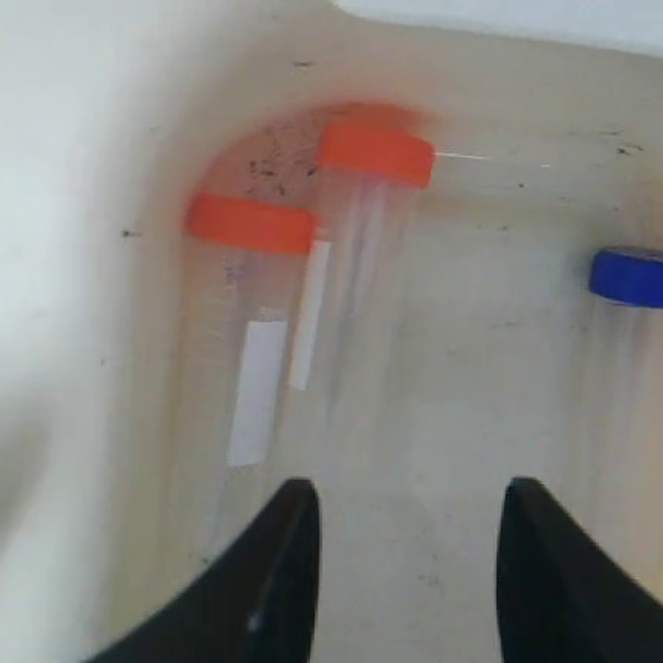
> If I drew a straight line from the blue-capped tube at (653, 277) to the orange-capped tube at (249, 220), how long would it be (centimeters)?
Approximately 11.6 centimeters.
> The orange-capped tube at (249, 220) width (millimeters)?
Probably around 31 millimeters.
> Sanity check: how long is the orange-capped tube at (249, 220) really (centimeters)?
12.2 centimeters or so.
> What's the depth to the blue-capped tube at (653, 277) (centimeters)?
Maybe 21.7 centimeters.
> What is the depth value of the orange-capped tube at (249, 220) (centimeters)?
It's roughly 21.4 centimeters from the lens.
